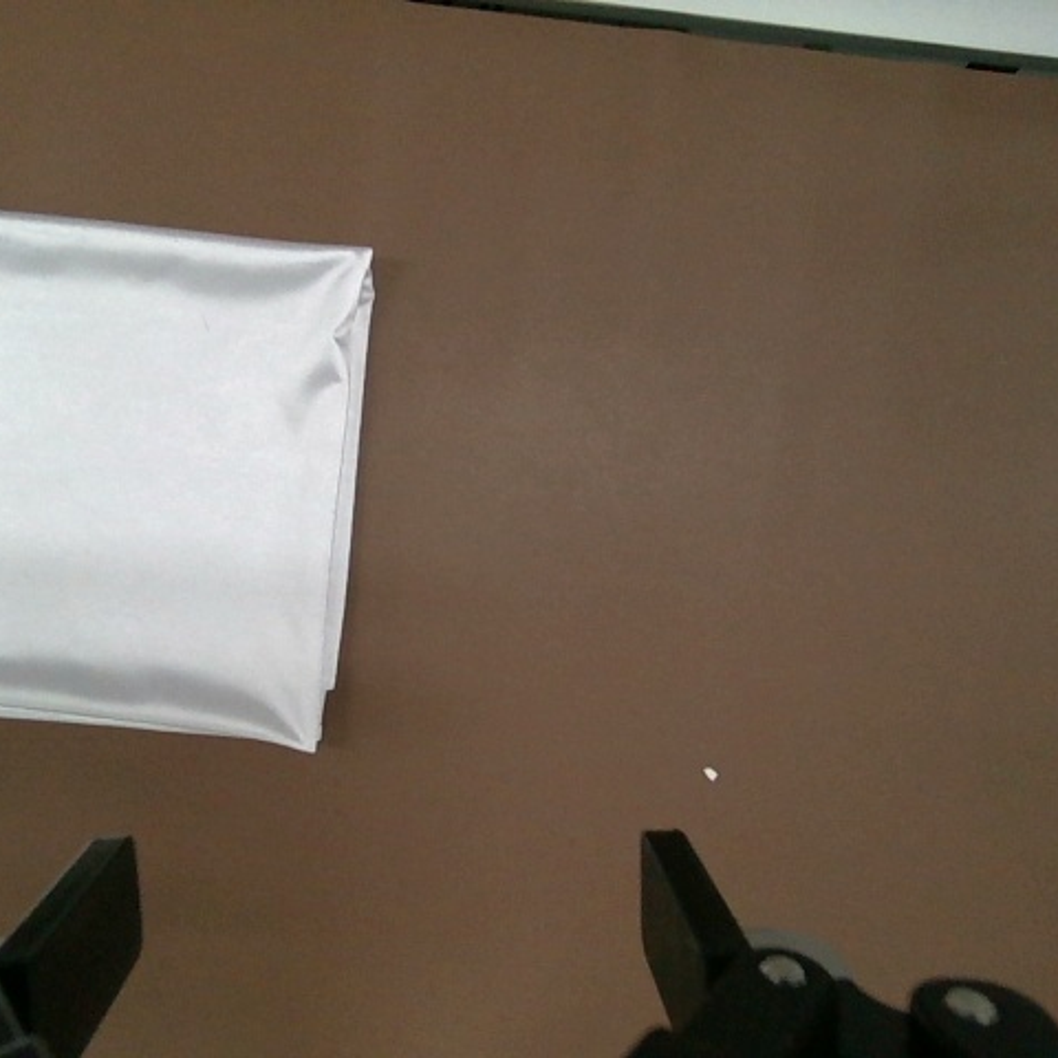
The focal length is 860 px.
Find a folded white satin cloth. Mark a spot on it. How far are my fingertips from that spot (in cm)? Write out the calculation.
Where the fingertips would meet: at (391, 843), depth ≈ 16.4 cm
Folded white satin cloth: at (27, 463), depth ≈ 59.4 cm
Ahead = object depth - fingertip depth = 59.4 - 16.4 = 43.0 cm
Right of the fingertips ≈ -28.4 cm
Down from the fingertips ≈ -10.8 cm
Distance = √(ahead² + right² + down²) = √(43.0² + (-28.4)² + (-10.8)²) = 52.7 cm
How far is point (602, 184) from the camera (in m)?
0.60
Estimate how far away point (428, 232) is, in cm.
59.9
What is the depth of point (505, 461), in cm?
60.7
